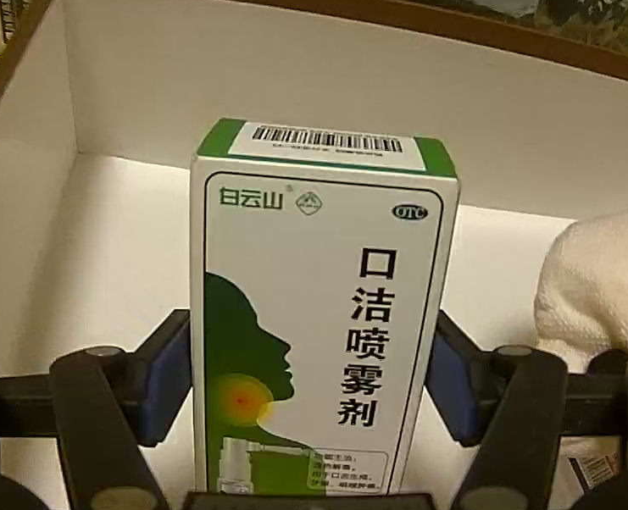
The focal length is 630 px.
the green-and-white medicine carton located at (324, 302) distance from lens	134 mm
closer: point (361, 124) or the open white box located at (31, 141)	the open white box located at (31, 141)
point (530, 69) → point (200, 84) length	145 mm
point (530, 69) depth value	257 mm
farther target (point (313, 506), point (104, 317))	point (104, 317)
